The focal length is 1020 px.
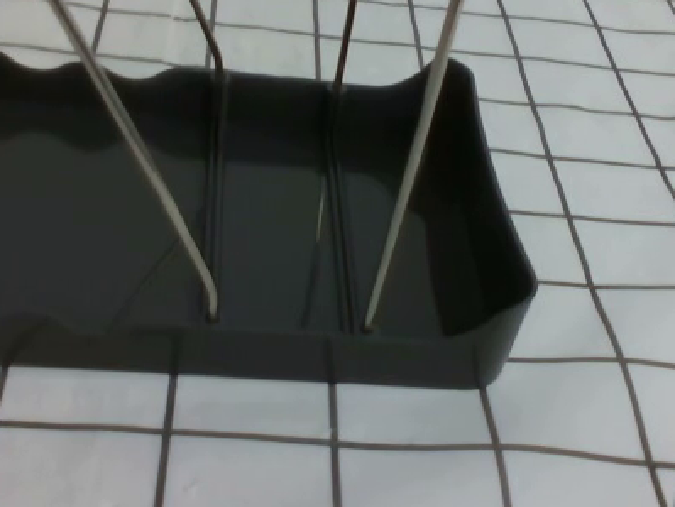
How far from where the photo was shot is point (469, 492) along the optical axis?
0.304m

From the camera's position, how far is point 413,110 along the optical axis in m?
0.420

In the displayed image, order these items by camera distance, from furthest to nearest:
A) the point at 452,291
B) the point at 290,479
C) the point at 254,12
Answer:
the point at 254,12, the point at 452,291, the point at 290,479

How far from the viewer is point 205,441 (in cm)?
29.9

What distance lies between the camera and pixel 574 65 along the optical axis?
19.69 inches

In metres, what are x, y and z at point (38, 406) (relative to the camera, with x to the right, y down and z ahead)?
(-0.087, 0.045, 0.299)

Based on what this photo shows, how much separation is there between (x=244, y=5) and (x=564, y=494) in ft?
0.925

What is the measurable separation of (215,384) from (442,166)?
143mm

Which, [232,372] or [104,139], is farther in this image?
[104,139]

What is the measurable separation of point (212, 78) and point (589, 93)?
0.604 feet

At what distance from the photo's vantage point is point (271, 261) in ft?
1.185

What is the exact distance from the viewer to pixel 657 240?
0.411 meters

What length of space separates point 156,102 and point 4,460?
0.558 ft

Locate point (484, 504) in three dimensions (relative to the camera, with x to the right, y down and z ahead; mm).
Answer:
(43, 74, 302)

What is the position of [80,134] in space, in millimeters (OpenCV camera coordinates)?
(-98, -46, 394)

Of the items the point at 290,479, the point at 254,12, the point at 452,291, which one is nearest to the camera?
the point at 290,479

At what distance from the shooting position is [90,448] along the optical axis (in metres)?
0.292

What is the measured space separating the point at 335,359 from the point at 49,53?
0.681ft

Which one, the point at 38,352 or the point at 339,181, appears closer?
the point at 38,352

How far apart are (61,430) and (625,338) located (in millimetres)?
196

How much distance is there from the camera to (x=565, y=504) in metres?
0.308

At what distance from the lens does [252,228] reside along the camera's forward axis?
0.372m

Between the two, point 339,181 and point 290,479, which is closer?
point 290,479
